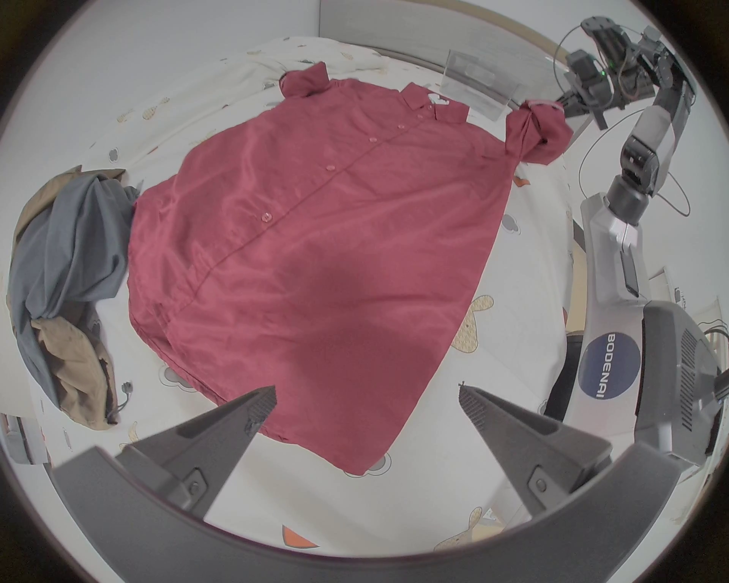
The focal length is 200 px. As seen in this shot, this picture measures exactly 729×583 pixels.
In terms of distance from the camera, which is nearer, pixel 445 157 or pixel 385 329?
pixel 385 329

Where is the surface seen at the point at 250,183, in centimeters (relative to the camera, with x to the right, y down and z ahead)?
(-14.5, -13.9, 21.0)

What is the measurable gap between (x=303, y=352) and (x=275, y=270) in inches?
3.19

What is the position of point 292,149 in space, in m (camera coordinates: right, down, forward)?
(-0.103, -0.207, 0.238)

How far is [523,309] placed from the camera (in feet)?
0.661

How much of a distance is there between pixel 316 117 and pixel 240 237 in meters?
0.280

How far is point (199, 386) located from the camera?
13.3 cm

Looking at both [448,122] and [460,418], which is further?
[448,122]

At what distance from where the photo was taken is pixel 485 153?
298 millimetres

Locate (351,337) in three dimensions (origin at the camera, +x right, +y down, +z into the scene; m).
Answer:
(-0.010, 0.038, 0.163)

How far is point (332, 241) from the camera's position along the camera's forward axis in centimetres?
19.3

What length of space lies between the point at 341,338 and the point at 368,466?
113 millimetres

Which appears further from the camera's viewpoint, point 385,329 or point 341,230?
point 341,230

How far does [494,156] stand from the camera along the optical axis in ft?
0.972

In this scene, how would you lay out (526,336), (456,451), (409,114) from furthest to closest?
(409,114)
(526,336)
(456,451)

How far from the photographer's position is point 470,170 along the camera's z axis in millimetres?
265

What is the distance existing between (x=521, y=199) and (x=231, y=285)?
0.453 meters

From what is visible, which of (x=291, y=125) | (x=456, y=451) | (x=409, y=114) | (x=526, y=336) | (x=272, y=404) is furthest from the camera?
(x=409, y=114)

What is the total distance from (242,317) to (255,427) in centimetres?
11.2

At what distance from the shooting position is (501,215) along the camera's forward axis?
0.234 meters

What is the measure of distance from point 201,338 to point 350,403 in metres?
0.146

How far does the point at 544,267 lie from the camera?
23.0 cm

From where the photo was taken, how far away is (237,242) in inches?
7.02
